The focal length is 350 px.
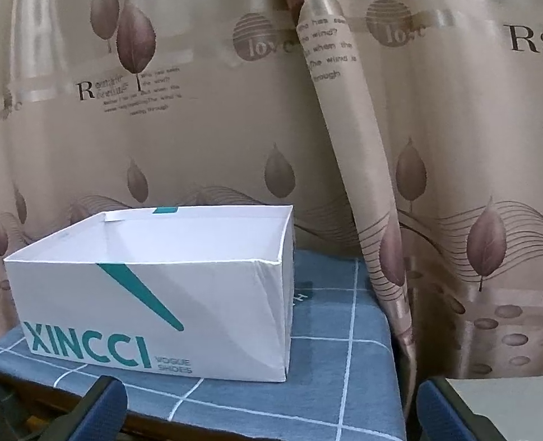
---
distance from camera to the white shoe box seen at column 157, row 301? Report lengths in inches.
Approx. 10.3 in
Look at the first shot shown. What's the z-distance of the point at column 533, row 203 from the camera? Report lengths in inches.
Approx. 14.1 in
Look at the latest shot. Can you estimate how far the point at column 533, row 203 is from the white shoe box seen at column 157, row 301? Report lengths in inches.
Approx. 17.9 in
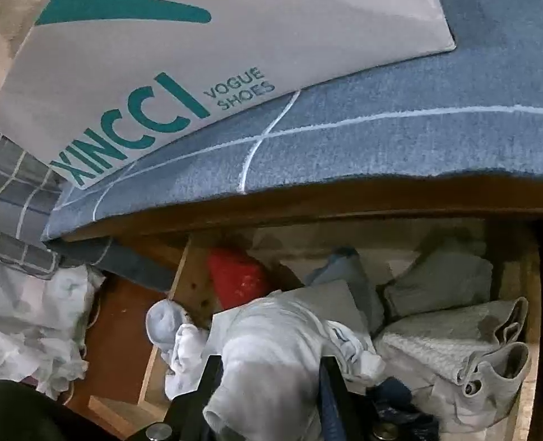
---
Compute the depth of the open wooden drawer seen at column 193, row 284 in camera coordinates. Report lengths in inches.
Approx. 15.8 in
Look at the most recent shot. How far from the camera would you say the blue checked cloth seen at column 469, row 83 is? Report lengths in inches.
Approx. 3.9 in
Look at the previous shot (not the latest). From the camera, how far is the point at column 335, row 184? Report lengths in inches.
Approx. 21.9 in
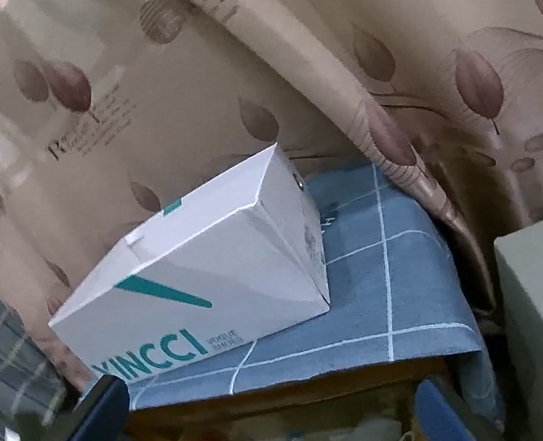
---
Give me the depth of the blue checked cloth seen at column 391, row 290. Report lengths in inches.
Approx. 10.0 in
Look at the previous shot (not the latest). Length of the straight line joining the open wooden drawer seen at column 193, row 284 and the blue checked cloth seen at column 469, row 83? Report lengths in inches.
Approx. 14.4 in
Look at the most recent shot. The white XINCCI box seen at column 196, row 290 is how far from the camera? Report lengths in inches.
Approx. 10.9 in
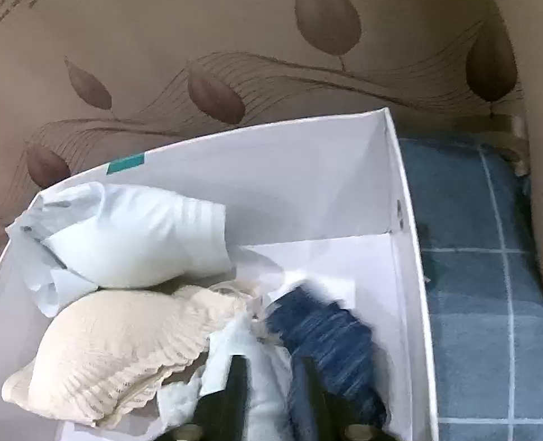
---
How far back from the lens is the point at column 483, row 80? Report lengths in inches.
Approx. 10.5 in
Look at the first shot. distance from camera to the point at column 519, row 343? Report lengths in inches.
Approx. 15.4 in
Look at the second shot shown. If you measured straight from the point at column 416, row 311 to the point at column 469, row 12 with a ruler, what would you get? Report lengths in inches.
Approx. 8.6 in
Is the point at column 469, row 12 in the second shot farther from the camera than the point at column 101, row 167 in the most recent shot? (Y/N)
N
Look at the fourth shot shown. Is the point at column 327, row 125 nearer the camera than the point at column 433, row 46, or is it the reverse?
The point at column 327, row 125
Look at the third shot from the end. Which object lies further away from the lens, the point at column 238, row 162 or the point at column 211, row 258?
The point at column 211, row 258
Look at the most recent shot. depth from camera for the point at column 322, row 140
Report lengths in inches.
Approx. 8.0 in
